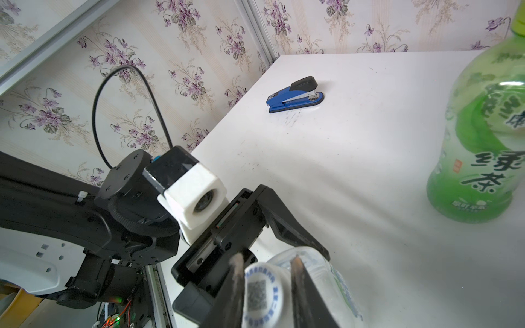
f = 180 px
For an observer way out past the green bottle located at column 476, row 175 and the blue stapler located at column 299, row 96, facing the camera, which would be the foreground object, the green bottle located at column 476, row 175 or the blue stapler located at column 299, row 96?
the blue stapler
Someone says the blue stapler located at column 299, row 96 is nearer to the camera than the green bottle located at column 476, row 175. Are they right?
no
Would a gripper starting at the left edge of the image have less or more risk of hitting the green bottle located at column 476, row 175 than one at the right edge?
less
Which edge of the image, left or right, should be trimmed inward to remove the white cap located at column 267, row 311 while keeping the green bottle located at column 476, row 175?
left
